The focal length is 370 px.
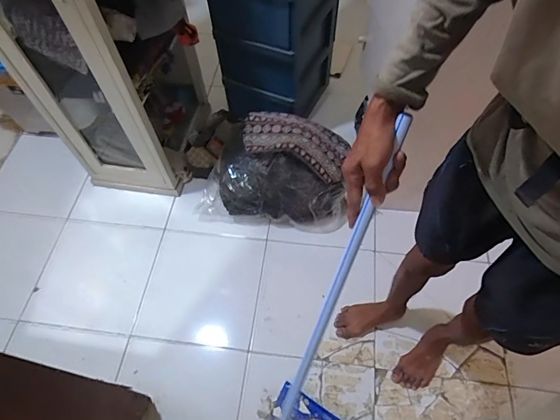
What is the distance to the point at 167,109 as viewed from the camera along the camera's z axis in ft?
5.123

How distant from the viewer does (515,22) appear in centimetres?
31.4

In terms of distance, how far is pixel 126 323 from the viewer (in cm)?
129.3

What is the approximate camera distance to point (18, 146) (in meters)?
1.640

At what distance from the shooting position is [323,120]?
167.8 cm

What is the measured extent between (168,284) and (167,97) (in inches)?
30.04

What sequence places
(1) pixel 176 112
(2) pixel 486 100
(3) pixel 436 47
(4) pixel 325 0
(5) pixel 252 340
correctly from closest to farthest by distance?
(3) pixel 436 47, (2) pixel 486 100, (5) pixel 252 340, (4) pixel 325 0, (1) pixel 176 112

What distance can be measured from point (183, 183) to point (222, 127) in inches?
10.67

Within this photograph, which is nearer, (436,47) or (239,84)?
(436,47)

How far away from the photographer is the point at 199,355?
3.978 ft

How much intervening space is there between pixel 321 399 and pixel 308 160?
29.61 inches

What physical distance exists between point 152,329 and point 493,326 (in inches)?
39.77

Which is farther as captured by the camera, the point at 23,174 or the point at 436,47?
the point at 23,174

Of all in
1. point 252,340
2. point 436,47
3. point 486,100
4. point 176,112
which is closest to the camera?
point 436,47

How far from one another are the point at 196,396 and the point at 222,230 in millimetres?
569

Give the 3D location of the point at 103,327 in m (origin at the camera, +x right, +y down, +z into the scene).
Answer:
(-0.603, 0.402, 1.268)

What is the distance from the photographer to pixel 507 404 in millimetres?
1089

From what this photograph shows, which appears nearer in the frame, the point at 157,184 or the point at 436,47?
the point at 436,47

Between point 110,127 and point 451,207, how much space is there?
1.175m

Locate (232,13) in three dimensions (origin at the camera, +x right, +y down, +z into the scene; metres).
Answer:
(-0.152, -0.623, 1.177)

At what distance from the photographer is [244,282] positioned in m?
1.331

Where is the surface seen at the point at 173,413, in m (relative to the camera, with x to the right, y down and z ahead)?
(-0.324, 0.615, 1.123)

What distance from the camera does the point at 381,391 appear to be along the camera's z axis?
1.124 meters
